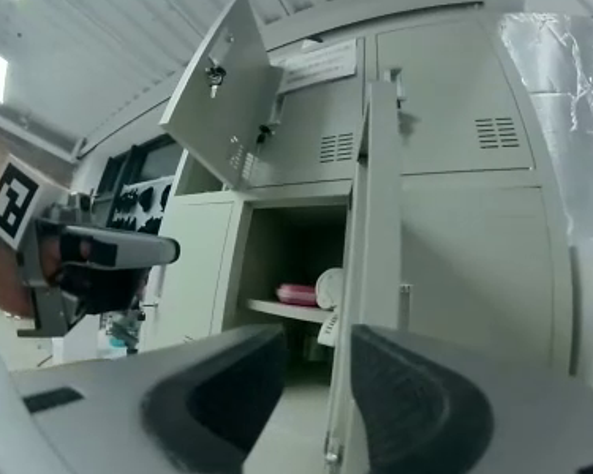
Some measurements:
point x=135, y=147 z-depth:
280 centimeters.
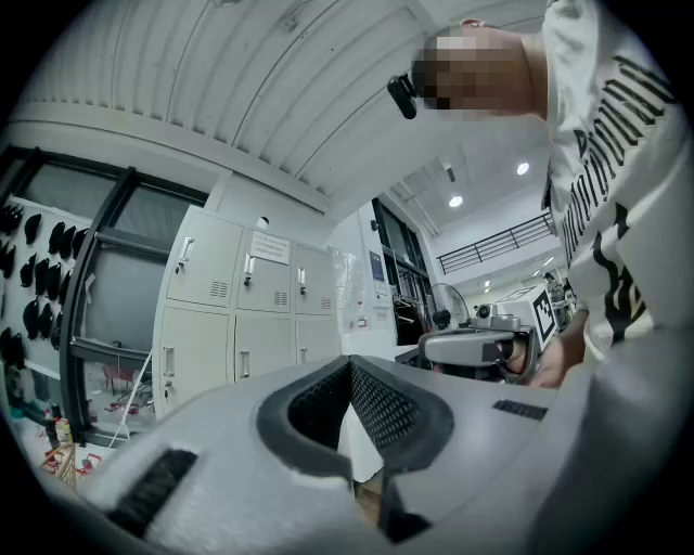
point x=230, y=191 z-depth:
117 centimeters.
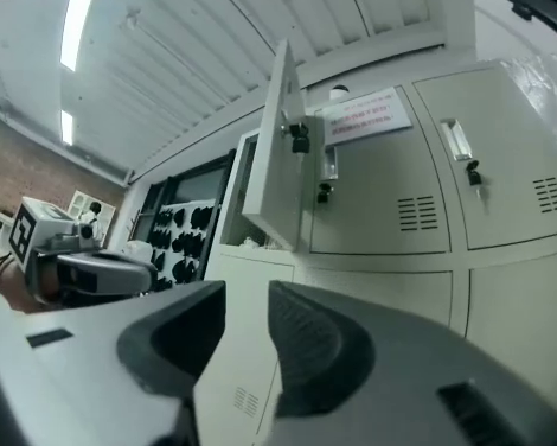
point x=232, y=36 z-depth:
90 centimeters.
